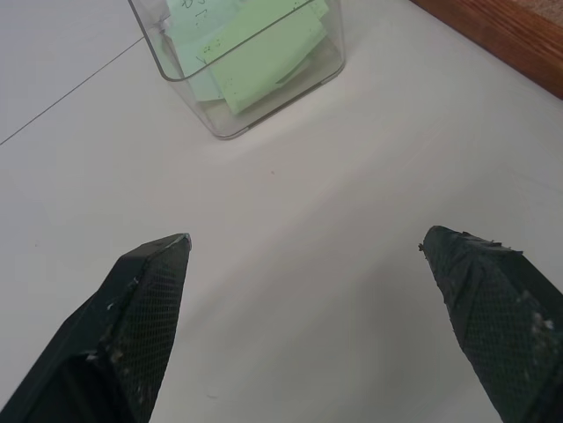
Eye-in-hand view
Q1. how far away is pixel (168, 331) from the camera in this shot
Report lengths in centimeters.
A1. 8.2cm

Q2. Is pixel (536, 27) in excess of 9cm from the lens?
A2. Yes

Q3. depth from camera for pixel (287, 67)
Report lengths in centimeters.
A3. 20.5cm

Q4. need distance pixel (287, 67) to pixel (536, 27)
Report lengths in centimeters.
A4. 13.1cm

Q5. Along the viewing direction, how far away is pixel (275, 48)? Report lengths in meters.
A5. 0.191m

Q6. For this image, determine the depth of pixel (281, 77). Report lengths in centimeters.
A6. 20.9cm

